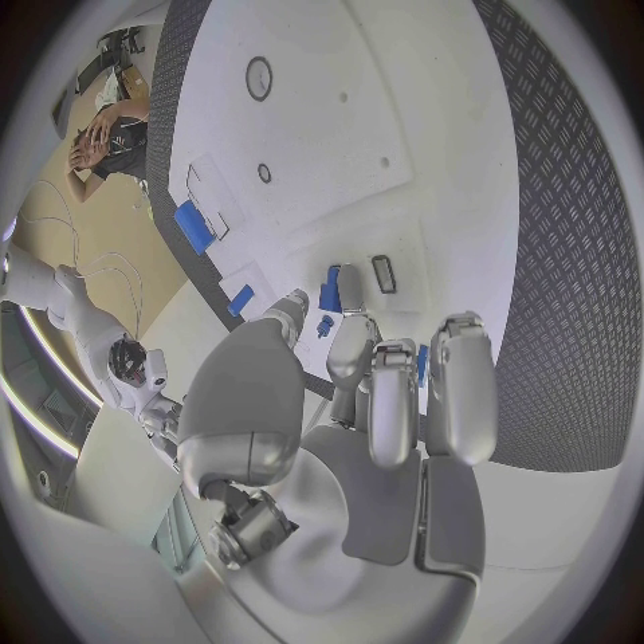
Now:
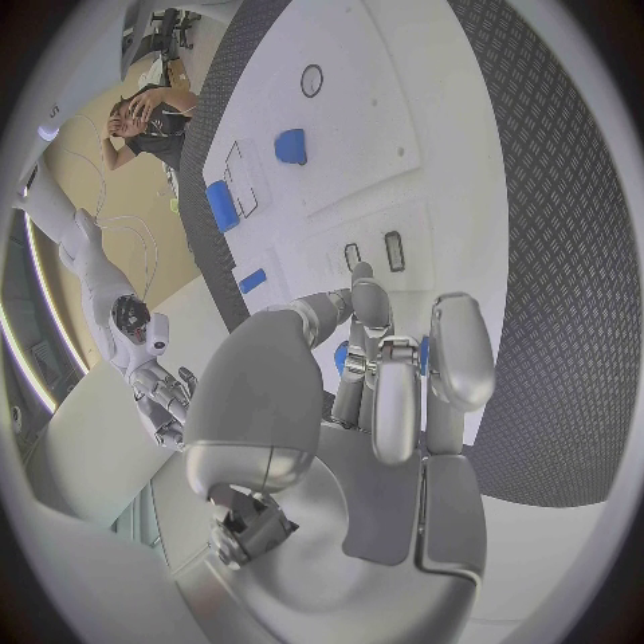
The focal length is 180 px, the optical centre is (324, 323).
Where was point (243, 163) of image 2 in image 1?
[204, 186]
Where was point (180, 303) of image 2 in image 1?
[175, 311]
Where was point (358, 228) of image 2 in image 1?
[343, 249]
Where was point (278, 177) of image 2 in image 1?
[245, 195]
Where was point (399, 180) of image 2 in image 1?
[385, 195]
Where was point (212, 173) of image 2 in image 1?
[178, 192]
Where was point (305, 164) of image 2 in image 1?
[270, 181]
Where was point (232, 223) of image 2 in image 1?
[209, 242]
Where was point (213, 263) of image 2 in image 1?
[200, 274]
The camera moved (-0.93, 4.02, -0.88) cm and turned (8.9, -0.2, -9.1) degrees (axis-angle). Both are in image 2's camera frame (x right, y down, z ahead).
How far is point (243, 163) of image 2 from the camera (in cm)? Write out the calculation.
Same point in image 1: (204, 186)
Lens distortion: too large to triangulate
Depth ≈ 15.6 cm
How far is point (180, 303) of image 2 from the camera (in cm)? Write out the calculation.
Same point in image 1: (175, 311)
Lens distortion: too large to triangulate
Depth ≈ 111.5 cm
